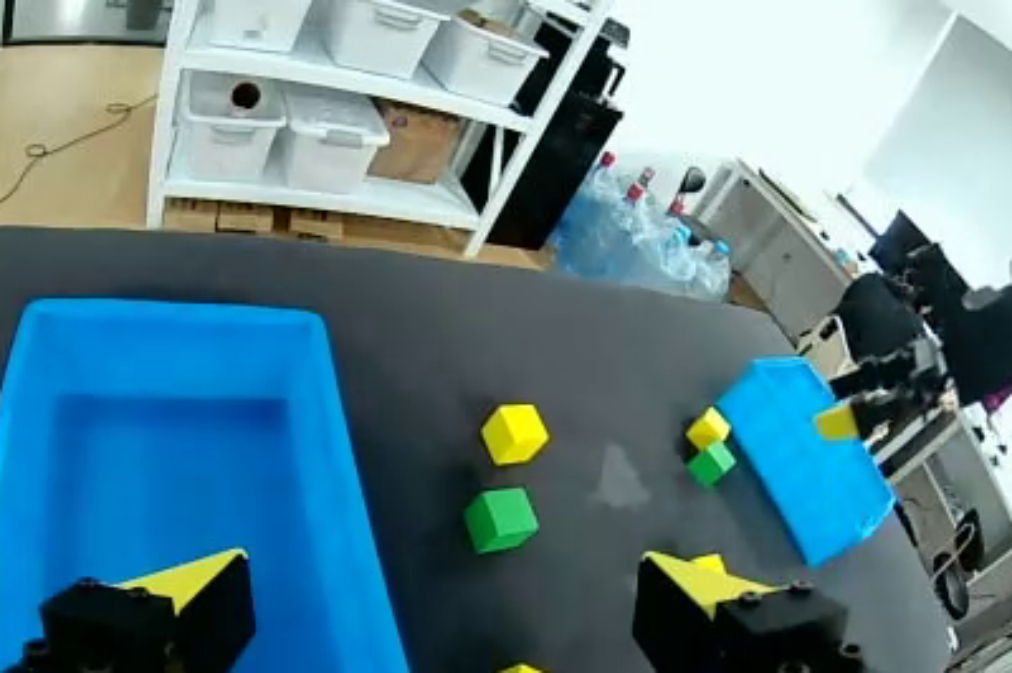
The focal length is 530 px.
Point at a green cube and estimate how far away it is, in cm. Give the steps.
Location: (499, 517)
Edge pixels: (468, 529), (533, 508)
Size in the image = sqrt((533 - 468)^2 + (529 - 508)^2) = 68 px
Real size ≈ 4.1 cm
Distance = focal length * real size / size in the image = 530 * 4.1 / 68 = 32.0 cm
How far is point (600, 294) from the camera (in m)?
0.599
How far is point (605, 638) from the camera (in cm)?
30.4
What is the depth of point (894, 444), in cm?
174.4
